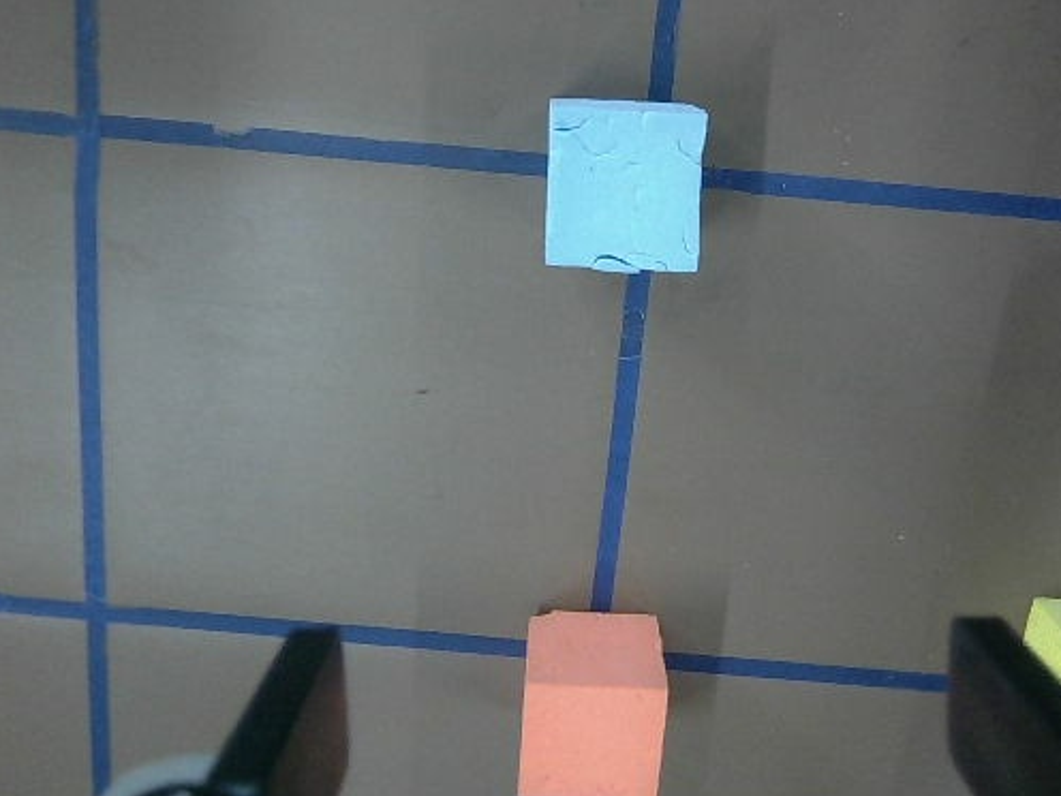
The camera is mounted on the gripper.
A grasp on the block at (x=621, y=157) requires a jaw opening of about 57 mm.
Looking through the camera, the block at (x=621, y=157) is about 368 mm away.
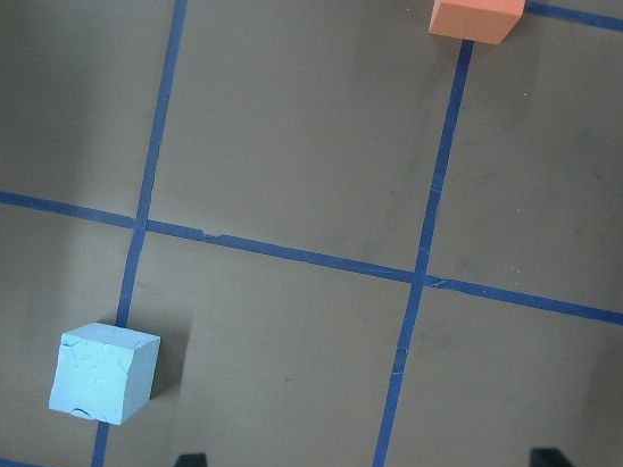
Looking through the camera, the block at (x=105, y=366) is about 408 mm away.
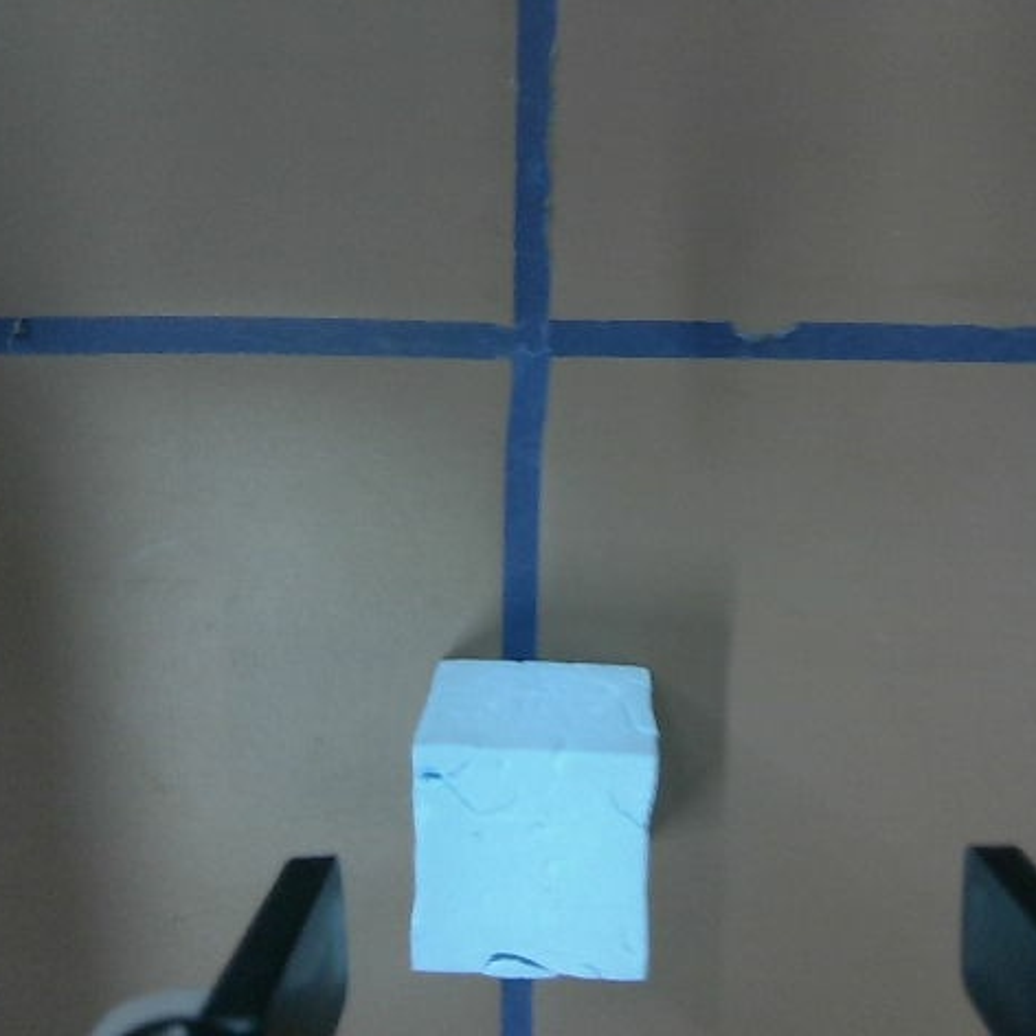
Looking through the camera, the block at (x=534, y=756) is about 240 mm away.
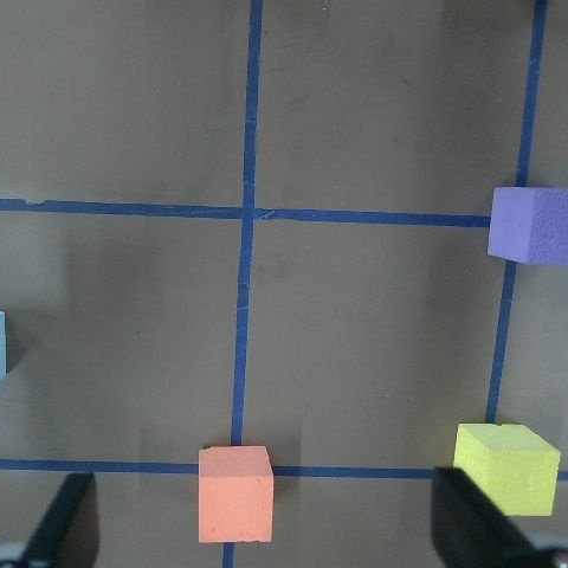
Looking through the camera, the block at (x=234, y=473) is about 463 mm away.
